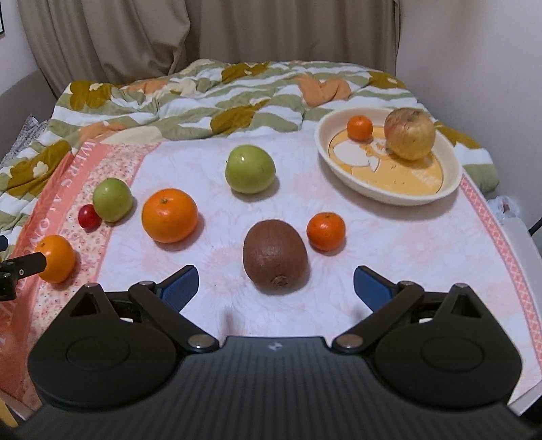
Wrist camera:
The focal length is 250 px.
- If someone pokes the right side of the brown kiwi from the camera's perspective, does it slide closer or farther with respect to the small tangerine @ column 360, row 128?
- Farther.
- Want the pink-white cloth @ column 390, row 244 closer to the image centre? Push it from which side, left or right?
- Right.
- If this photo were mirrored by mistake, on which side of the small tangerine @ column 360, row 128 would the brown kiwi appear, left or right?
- Right.
